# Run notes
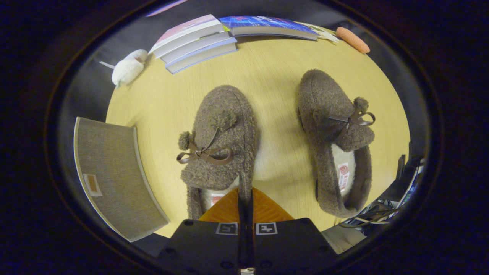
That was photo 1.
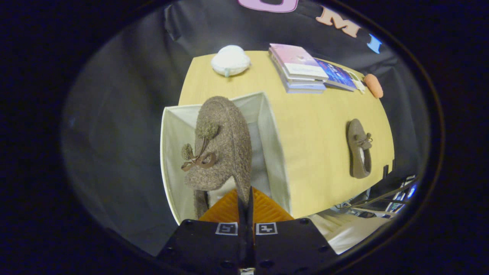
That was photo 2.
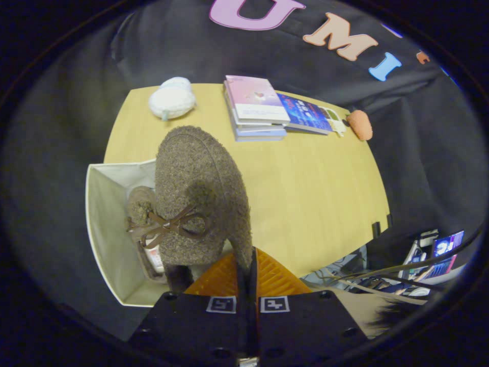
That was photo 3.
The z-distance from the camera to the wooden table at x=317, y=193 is forty-nine centimetres.
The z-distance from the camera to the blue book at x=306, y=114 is fifty-five centimetres.
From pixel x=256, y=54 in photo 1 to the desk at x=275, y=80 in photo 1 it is ten centimetres.
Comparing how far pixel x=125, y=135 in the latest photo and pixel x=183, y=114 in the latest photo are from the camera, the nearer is pixel x=125, y=135 in the latest photo.
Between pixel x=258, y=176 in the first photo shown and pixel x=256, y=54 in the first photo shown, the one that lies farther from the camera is pixel x=256, y=54 in the first photo shown.
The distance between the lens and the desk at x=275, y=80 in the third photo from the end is nineteen centimetres.
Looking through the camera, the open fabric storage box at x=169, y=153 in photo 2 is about twenty-one centimetres away.
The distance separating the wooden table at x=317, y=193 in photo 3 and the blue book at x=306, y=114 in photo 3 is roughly thirty-four centimetres.
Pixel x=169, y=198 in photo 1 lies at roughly eighteen centimetres from the camera.
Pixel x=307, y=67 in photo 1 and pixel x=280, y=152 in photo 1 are twenty-one centimetres apart.
